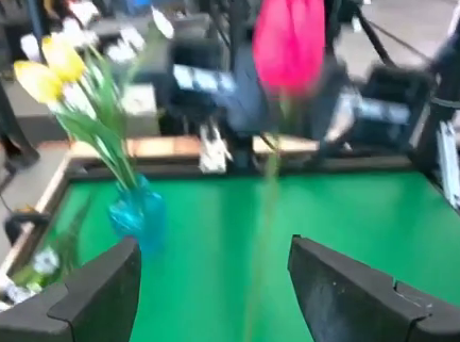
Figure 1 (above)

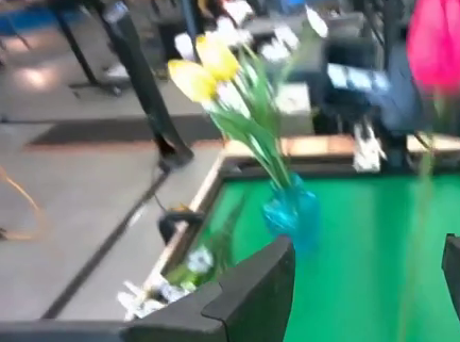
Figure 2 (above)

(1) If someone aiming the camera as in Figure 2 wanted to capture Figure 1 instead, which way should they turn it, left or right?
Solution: Right.
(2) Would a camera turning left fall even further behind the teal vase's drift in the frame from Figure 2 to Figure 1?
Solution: No.
